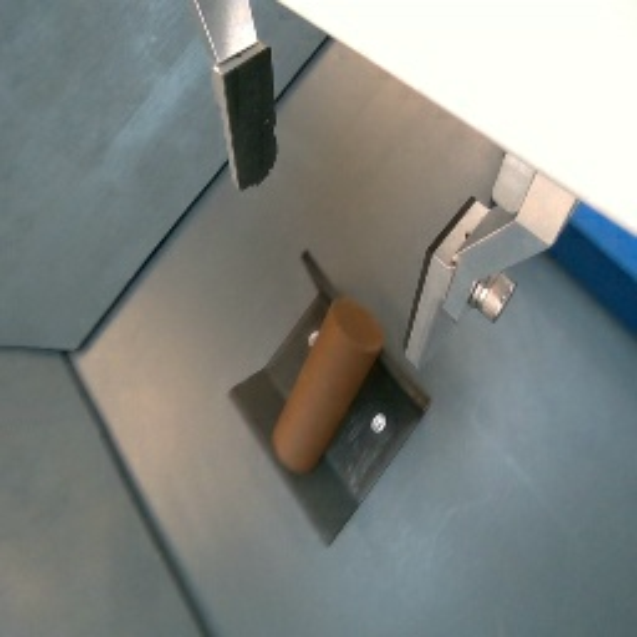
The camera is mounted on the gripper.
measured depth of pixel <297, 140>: 39.4 centimetres
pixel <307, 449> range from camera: 28.5 centimetres
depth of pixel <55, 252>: 37.2 centimetres
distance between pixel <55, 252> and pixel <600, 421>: 48.4 centimetres
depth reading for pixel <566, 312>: 31.0 centimetres
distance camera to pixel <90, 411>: 38.6 centimetres
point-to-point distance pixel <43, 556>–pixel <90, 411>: 11.0 centimetres
